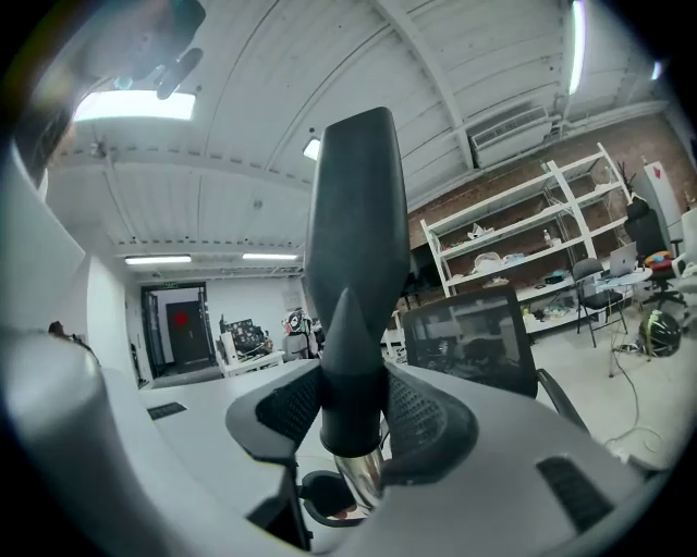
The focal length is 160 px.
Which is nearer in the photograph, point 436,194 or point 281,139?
point 281,139

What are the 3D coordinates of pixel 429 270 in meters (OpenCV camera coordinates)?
(1.236, -0.196, 2.537)

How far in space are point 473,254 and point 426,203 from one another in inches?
51.60

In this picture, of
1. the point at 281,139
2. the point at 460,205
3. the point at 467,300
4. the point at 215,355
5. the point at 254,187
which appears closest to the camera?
the point at 467,300

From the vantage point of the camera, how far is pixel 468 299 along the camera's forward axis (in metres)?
0.601

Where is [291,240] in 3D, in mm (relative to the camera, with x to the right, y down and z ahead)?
(-1524, -1019, 3851)

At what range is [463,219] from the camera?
2.124 m

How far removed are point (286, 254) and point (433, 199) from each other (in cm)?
348.1

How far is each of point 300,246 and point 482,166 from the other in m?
4.360

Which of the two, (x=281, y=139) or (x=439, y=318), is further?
(x=281, y=139)

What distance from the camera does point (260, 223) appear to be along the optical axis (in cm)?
283.3

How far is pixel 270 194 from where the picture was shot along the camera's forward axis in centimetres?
221.0

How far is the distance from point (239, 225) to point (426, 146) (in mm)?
3396

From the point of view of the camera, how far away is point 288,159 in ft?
5.644

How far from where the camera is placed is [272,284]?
523.1cm

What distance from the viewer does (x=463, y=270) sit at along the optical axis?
2491 millimetres

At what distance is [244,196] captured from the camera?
204.3 centimetres
